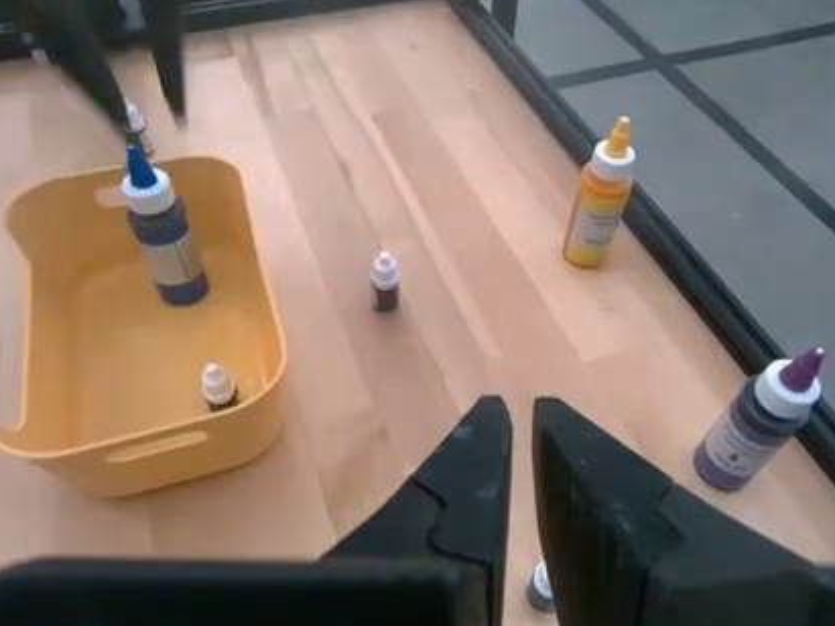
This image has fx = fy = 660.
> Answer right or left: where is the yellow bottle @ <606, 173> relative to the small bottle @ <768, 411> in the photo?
left
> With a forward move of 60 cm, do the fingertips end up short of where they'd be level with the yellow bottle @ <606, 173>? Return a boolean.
false
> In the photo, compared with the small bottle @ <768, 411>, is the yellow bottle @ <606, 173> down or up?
up
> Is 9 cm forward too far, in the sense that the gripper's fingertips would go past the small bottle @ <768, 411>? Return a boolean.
false
